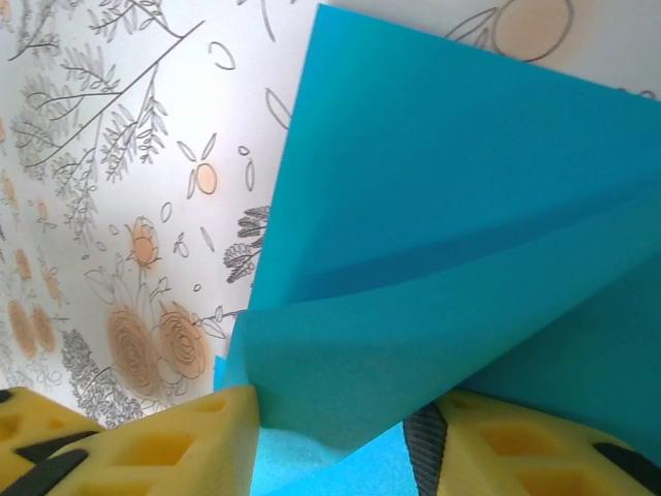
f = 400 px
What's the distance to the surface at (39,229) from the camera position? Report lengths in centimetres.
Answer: 20.6 centimetres
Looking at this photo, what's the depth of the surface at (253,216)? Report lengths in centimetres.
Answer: 11.1 centimetres
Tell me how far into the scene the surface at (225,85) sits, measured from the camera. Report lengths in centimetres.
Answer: 10.7 centimetres
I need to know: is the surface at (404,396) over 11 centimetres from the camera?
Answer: No
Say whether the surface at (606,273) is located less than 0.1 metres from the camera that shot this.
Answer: Yes
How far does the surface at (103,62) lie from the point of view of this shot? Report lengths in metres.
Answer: 0.138 metres
